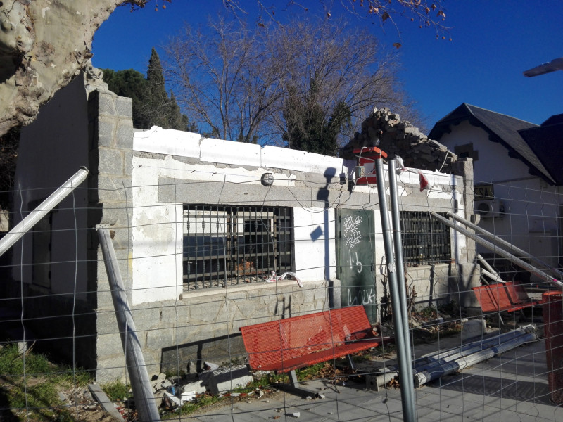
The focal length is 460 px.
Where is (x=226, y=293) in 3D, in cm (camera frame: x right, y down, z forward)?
(-73, 110, 616)

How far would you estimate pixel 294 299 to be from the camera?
277 inches

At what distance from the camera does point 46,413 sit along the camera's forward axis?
4227mm

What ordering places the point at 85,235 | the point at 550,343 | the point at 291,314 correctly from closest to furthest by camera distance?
the point at 550,343 → the point at 85,235 → the point at 291,314

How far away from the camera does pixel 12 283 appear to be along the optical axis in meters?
7.98

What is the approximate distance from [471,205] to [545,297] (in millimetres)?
6549

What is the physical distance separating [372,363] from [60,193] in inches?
182

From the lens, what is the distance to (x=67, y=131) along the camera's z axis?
6293mm

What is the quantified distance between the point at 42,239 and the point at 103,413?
3.64m

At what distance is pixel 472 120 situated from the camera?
18.2 m

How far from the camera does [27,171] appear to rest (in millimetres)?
7801

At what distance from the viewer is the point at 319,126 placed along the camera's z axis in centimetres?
1859

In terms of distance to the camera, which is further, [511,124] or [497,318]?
[511,124]

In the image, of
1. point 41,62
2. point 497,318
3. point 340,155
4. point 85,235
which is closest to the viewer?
point 41,62

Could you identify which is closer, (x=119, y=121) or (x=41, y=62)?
(x=41, y=62)

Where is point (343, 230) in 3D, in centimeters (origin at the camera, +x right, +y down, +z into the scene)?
(107, 34, 801)

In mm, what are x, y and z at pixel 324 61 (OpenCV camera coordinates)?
(1804, -6338, 19562)

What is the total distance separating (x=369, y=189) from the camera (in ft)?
28.4

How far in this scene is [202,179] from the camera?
20.5 ft

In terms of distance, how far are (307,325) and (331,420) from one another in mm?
1364

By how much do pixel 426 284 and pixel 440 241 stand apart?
1.29m

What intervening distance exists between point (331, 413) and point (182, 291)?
2.39m
